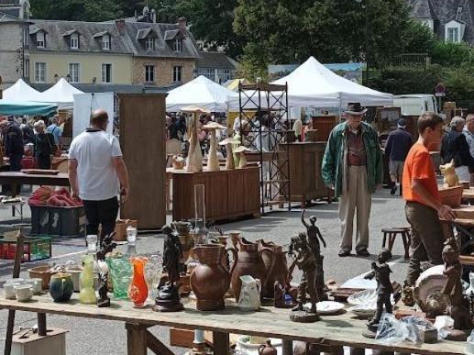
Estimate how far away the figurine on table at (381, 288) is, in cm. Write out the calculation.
Edges: (381, 252), (376, 333)
Real size ≈ 37.5 cm
Size in the image = √((381 − 376)² + (333 − 252)²) = 81 px
Focal length ≈ 880 px
Depth = focal length × real size / size in the image = 880 × 37.5 / 81 = 407.4 cm
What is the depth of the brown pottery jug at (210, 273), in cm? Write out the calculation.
Edges: (209, 243), (209, 311)
Real size ≈ 34.3 cm
Size in the image = 311 − 243 = 68 px
Depth = focal length × real size / size in the image = 880 × 34.3 / 68 = 443.9 cm
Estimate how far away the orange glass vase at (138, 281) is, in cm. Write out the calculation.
Edges: (139, 255), (138, 307)
Real size ≈ 27.1 cm
Size in the image = √((139 − 138)² + (307 − 255)²) = 52 px
Depth = focal length × real size / size in the image = 880 × 27.1 / 52 = 458.6 cm
